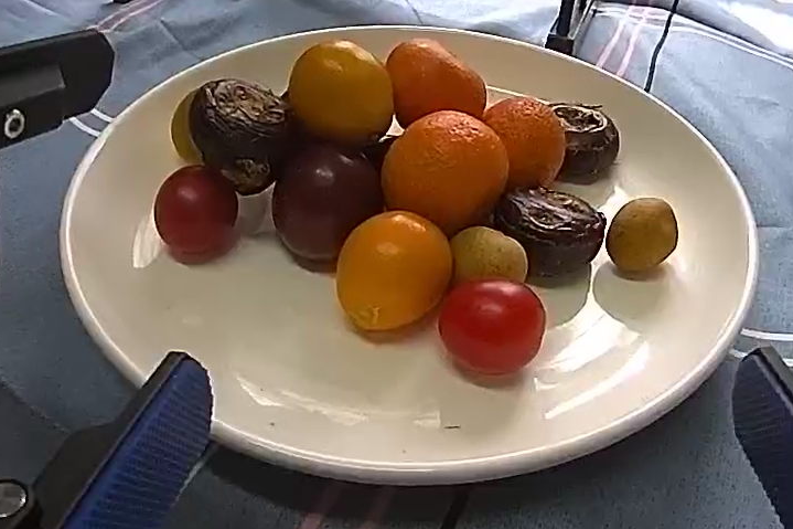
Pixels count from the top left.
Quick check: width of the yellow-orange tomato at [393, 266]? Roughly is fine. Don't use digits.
four centimetres
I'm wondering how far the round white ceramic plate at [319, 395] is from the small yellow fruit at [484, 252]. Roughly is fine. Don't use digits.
seven centimetres
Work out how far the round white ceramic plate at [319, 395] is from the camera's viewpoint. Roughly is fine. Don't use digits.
nineteen centimetres
